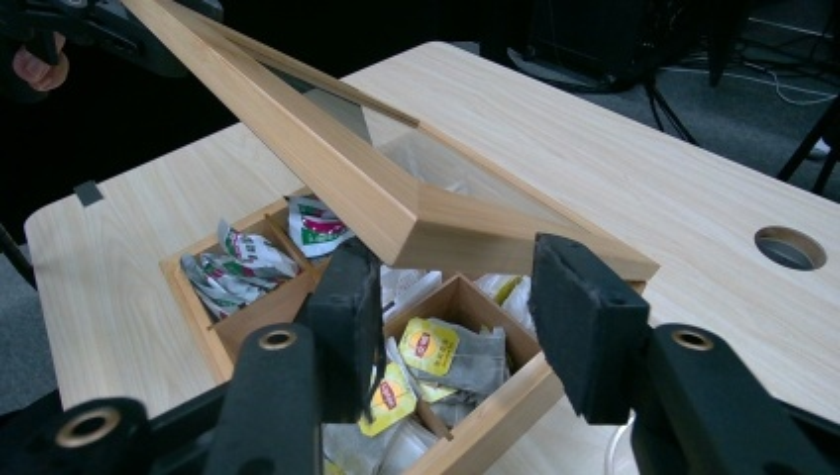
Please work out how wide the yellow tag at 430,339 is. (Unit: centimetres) ~3.0 centimetres.
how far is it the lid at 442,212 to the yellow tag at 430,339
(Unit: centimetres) ~17.9 centimetres.
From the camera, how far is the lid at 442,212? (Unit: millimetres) ~87 millimetres.
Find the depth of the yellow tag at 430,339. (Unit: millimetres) ~253 millimetres.
